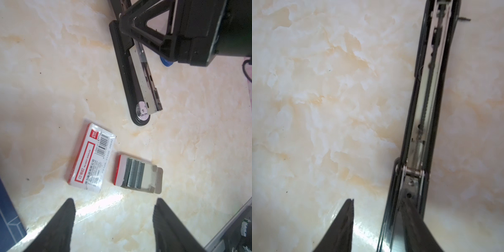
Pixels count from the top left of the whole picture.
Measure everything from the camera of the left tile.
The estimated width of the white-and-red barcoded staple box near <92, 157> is 39 millimeters.
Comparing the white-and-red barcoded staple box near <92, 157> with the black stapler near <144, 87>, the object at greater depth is the black stapler.
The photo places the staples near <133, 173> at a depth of 197 millimeters.
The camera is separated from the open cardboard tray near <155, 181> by 221 millimeters.
